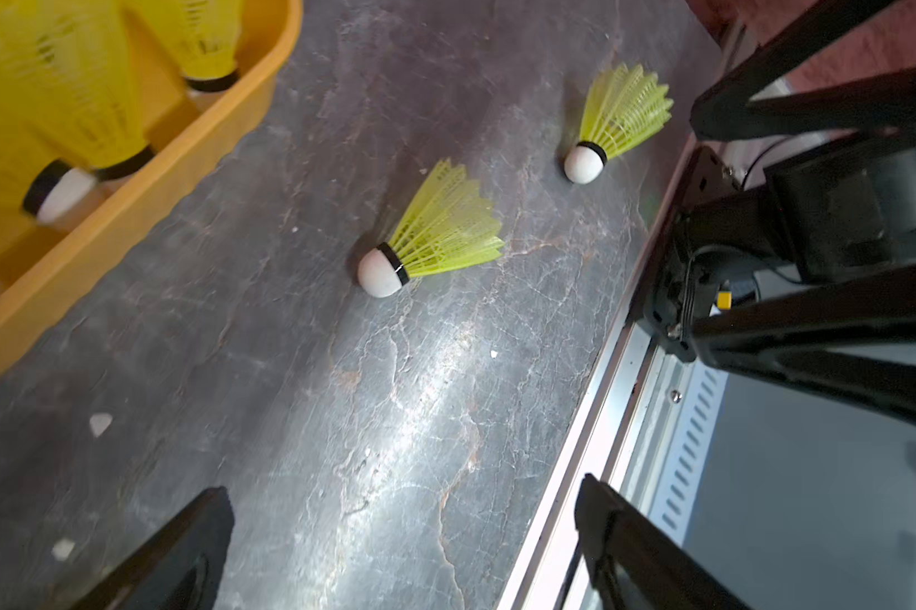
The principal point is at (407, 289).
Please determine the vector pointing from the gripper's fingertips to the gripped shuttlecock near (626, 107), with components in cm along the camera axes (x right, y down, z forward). (16.4, -17.8, 18.2)
